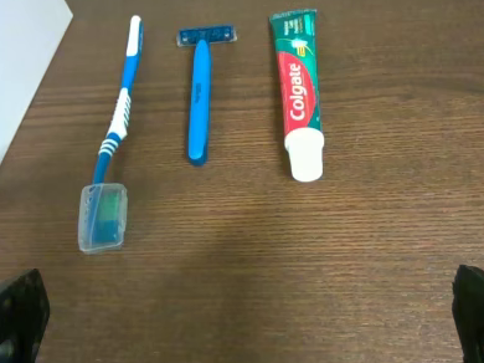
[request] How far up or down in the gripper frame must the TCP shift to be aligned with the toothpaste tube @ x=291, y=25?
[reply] 2.9cm up.
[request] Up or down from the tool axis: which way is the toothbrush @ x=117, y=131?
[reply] Down.
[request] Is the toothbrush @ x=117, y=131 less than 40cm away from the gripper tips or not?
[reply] Yes.
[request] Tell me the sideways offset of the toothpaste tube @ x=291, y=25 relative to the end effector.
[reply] 3.5cm right.
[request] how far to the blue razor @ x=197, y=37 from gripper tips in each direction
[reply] 3.3cm left, 1.8cm up, 23.3cm forward.
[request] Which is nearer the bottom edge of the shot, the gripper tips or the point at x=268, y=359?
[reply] The point at x=268, y=359.
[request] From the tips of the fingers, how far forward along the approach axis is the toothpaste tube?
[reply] Around 22.0cm.
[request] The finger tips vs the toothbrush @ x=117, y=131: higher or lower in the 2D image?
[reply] Lower.
